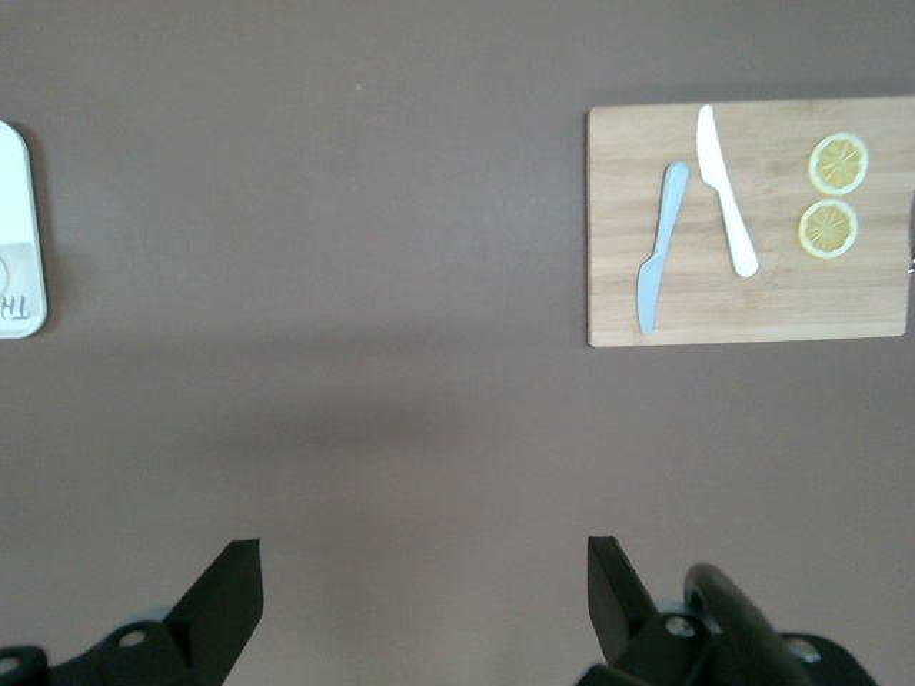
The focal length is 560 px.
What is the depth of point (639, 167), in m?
0.549
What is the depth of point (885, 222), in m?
0.559
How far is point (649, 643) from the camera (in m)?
0.100
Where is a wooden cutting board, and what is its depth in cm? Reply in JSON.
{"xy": [802, 296], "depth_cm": 57.1}
